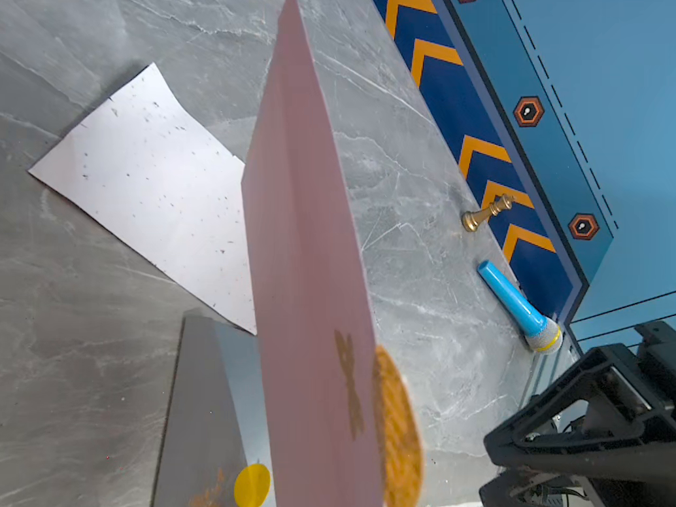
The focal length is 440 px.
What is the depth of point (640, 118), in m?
0.623
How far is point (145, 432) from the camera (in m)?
0.264
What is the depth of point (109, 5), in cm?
33.3
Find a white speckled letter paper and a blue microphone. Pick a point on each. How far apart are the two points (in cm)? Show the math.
White speckled letter paper: at (153, 191), depth ≈ 31.5 cm
Blue microphone: at (516, 307), depth ≈ 64.3 cm
Gap in the image plane ≈ 37.0 cm
Depth gap = 64.3 − 31.5 = 32.8 cm
Straight-line distance = √(gap in the image plane² + depth gap²) = √(37.0² + 32.8²) = 49.4 cm
